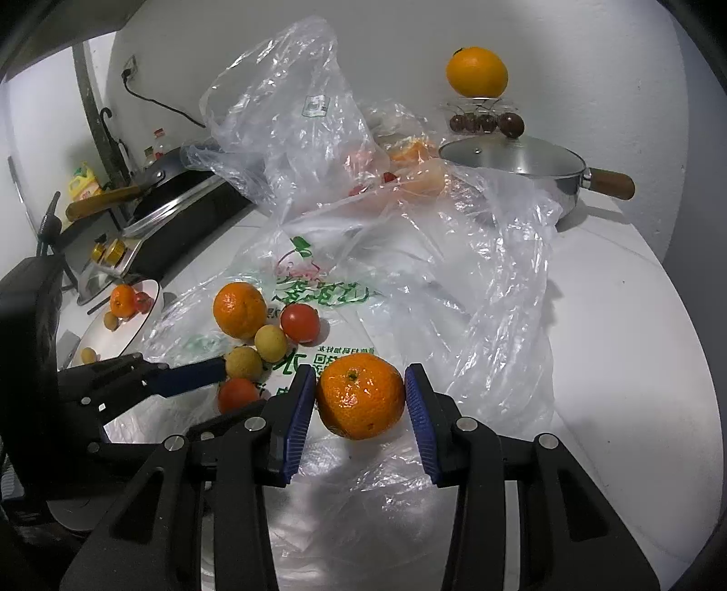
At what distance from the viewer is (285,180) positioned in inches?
12.24

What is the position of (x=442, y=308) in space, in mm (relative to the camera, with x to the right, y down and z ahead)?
(53, 7, 173)

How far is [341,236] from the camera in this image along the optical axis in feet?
0.713

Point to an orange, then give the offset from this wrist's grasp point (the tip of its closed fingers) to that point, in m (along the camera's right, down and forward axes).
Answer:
(475,71), offset (0.164, -0.357, 0.145)

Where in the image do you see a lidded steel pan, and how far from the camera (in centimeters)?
[514,160], 23.7 centimeters

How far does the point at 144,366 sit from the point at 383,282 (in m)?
0.178

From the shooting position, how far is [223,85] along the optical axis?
231mm

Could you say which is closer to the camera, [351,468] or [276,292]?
[351,468]

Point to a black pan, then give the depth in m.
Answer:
(172,182), 0.434 m

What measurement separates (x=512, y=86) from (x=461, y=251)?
47.4 cm

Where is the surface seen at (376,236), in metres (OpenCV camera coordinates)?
(0.013, -0.047, 0.214)

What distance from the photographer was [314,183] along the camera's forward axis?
29.8cm

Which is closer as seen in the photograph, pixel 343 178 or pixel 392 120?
pixel 343 178

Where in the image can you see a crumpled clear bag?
(291, 118)

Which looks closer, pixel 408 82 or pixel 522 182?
pixel 522 182

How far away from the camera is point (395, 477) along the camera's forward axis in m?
0.114

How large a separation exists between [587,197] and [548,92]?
0.253m

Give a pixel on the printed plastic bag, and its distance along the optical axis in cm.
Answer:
[345,291], 22.8 cm

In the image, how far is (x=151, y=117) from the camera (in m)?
0.608

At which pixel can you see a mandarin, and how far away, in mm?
(360, 396), 107 mm

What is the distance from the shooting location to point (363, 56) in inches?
15.69

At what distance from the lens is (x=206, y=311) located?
244mm

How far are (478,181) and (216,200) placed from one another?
0.420m
